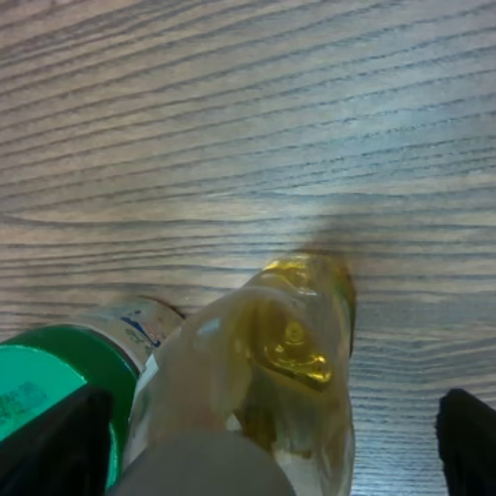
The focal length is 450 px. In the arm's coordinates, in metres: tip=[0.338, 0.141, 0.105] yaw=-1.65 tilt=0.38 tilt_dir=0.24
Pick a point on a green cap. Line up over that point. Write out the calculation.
Green cap: at (15, 378)
Where the gripper would land: (284, 409)
Offset right in the image ≈ -0.089 m
Offset up in the image ≈ -0.010 m, ignoring height (the point only appears above the landing spot because of the viewpoint)
Image right, in the arm's axes = (cos(yaw), sin(yaw)) = (cos(-1.65), sin(-1.65)) = (-0.079, -0.997)
Image up, in the arm's axes = (-sin(yaw), cos(yaw)) = (0.997, -0.079)
Move = offset right * image right + offset up * image up = -0.089 * (-0.079, -0.997) + (-0.010) * (0.997, -0.079) = (-0.003, 0.090) m
Goal = tip + move = (0.338, 0.141) + (-0.003, 0.090) = (0.335, 0.231) m
Length of the move = sqrt((-0.003)^2 + 0.090^2) = 0.090 m
Lined up before moving (within 0.02 m)? 0.090 >= 0.02, so no
